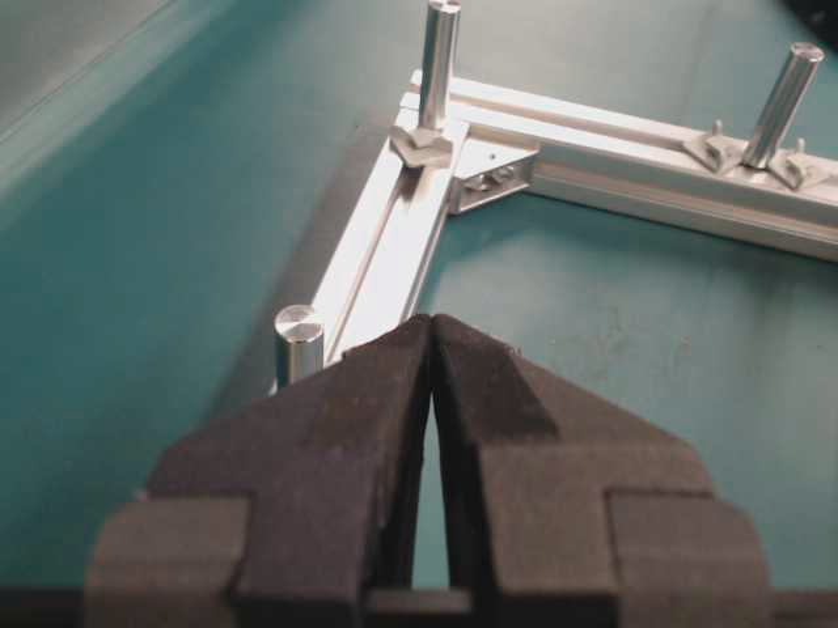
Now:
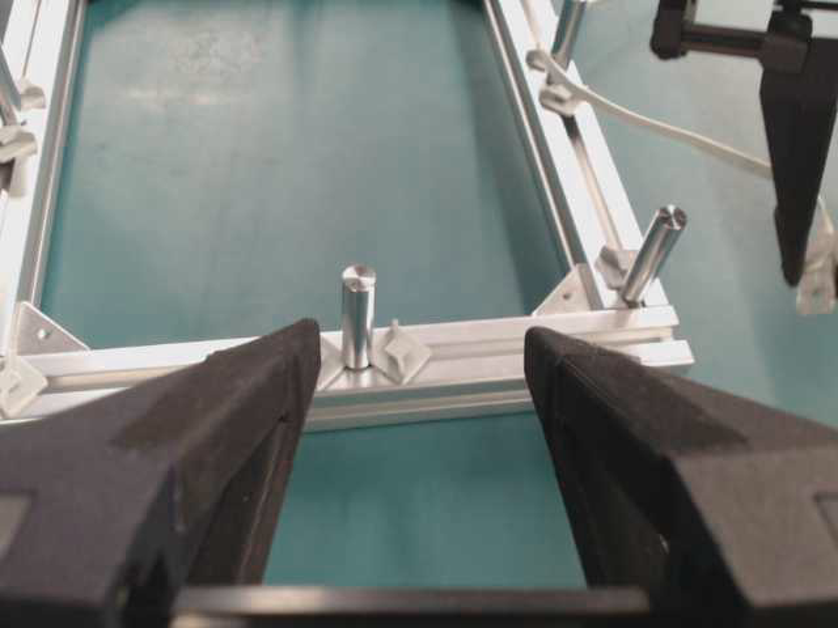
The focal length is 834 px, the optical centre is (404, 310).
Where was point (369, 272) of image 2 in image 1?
out of view
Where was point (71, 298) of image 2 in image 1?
out of view
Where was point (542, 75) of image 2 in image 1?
out of view
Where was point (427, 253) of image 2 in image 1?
out of view
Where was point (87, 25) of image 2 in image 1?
[438, 253]
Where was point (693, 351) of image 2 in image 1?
out of view
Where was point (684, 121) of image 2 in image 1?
out of view
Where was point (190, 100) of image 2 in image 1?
hidden
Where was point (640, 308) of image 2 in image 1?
out of view
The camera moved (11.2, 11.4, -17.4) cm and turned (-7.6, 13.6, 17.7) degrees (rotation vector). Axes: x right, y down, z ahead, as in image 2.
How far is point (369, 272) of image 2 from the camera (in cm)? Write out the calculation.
Match in image 1: out of view, so can't triangulate
Depth by eye ≈ 29.3 cm
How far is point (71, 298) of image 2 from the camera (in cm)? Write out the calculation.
Match in image 1: out of view, so can't triangulate
Depth by eye ≈ 38.0 cm
